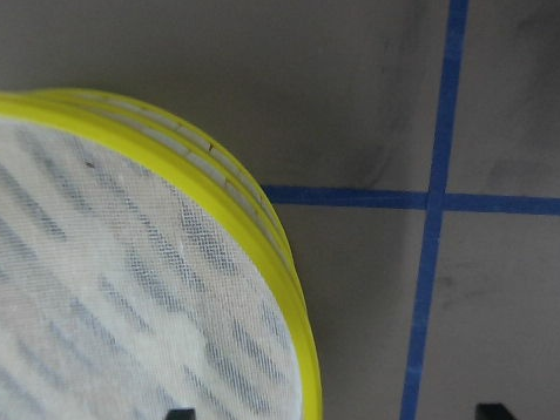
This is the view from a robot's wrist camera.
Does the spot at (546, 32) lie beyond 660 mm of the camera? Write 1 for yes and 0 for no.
0
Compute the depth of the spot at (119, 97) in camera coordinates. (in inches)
The camera is 11.2 in from the spot at (119, 97).
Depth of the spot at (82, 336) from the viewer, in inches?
I'd estimate 9.2 in.
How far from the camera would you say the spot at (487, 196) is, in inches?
About 12.2 in.
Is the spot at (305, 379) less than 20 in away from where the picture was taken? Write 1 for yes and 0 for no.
1
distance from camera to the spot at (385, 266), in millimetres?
It's roughly 315 mm from the lens.
